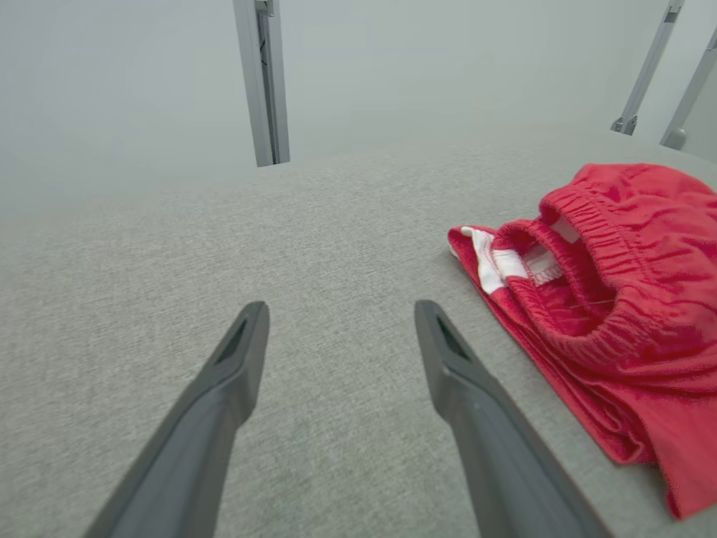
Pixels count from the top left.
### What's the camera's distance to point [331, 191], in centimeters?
30.1

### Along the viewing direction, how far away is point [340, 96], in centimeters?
65.4

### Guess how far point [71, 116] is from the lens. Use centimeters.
47.7

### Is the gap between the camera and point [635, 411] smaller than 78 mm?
no

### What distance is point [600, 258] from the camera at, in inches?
6.4

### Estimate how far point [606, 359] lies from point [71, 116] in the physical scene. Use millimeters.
635

